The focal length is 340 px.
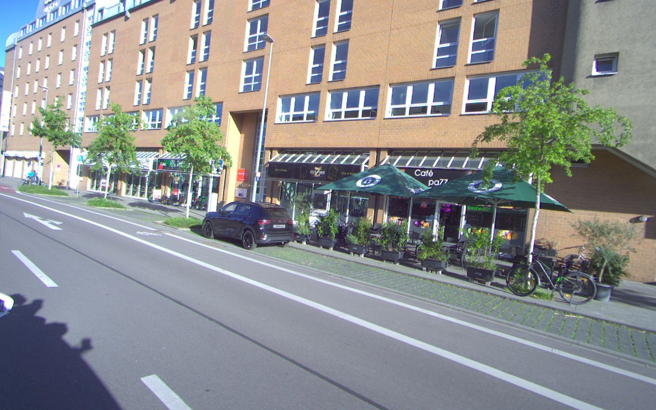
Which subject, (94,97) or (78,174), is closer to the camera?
(94,97)

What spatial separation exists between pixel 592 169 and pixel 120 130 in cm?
2464

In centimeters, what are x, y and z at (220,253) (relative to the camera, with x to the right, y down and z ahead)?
(-329, 114, 1022)

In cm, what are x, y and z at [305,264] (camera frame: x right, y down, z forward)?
(-69, 143, 987)

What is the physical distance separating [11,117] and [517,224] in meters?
68.0

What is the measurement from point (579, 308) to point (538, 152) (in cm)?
399

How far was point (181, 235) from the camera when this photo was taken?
1333 cm

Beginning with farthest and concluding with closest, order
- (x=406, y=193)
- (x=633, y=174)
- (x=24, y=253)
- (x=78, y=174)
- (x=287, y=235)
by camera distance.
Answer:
(x=78, y=174) > (x=633, y=174) > (x=287, y=235) > (x=406, y=193) > (x=24, y=253)

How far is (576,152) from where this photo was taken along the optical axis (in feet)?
27.3

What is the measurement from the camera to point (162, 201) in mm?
29644

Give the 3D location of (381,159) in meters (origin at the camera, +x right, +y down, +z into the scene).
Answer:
(2.77, -2.82, 17.93)

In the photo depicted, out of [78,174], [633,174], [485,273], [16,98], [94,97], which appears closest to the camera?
[485,273]

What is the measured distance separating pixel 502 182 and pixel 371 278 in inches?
198

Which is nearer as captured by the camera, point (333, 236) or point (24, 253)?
point (24, 253)

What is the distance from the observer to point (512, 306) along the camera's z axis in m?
7.52

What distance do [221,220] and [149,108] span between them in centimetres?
2325

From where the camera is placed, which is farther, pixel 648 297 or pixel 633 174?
pixel 633 174

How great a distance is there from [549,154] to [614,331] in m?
4.24

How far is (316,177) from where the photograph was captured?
1936 cm

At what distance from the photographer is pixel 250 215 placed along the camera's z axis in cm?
1171

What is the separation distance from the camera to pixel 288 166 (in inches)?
808

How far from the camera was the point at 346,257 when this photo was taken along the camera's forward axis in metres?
11.5

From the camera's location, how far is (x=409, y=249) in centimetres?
1544
